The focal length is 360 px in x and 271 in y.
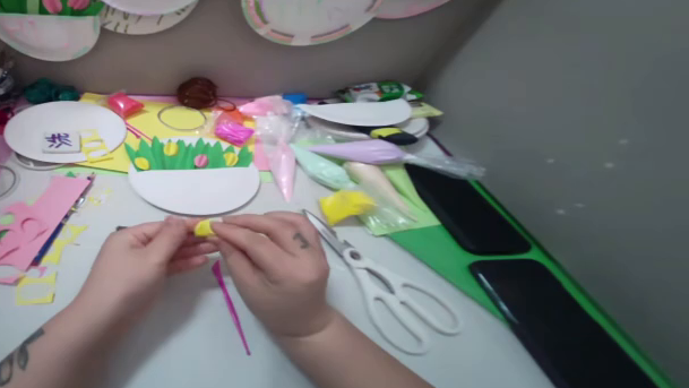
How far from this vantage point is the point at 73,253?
1.035ft

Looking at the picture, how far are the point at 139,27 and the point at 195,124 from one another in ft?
0.672

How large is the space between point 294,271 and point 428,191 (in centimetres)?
32.8

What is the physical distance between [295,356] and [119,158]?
33.7 centimetres

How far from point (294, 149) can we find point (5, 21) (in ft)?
1.561

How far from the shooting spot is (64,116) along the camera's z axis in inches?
15.86

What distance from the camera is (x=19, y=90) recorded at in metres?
0.394

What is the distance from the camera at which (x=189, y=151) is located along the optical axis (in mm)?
459

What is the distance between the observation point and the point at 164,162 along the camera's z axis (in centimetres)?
43.0

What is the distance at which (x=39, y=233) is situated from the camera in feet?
0.982

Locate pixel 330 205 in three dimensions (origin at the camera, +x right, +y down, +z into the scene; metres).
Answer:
(-0.016, 0.018, 0.478)

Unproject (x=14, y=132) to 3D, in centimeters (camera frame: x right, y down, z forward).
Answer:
(-42.2, -10.1, 35.0)

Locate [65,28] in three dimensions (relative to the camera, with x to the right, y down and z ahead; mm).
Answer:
(-334, -286, 337)

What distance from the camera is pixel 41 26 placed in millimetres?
328

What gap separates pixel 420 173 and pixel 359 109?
15.6 centimetres

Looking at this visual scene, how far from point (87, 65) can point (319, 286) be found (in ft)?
1.686

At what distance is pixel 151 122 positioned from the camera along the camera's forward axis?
0.480m

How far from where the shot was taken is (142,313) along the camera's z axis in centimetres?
25.6
